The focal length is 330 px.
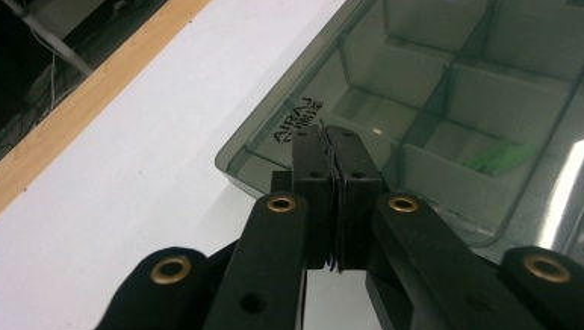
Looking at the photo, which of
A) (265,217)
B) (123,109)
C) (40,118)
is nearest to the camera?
(265,217)

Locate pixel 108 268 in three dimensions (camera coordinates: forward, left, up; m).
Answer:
(0.205, 0.114, -0.065)

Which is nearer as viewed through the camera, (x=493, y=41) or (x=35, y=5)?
(x=493, y=41)

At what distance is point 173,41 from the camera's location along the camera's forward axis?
1.000 ft

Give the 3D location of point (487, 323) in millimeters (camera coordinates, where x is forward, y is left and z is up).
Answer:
(47, -29, -23)

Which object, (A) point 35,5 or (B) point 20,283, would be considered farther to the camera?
(A) point 35,5

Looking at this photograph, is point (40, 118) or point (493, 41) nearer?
point (493, 41)

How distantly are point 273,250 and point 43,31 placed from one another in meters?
1.588

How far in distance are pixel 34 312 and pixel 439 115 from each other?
270mm

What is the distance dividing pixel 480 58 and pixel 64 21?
161.4 centimetres

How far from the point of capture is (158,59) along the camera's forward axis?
0.979 ft

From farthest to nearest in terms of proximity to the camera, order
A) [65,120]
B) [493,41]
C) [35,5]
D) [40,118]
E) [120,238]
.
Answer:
[40,118], [35,5], [65,120], [120,238], [493,41]

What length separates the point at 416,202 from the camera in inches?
3.06

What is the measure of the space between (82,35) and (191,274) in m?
2.114

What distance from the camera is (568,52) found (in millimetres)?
161

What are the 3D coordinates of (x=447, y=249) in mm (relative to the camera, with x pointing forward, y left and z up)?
(62, -30, -16)

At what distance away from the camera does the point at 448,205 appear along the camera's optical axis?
151 mm

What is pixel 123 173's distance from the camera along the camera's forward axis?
242 mm

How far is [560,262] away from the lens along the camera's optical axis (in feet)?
0.199

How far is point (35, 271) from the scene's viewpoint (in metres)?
0.221

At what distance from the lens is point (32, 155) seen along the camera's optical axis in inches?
12.53

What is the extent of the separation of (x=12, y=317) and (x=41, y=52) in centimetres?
191.3

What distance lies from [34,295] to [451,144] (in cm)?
27.1
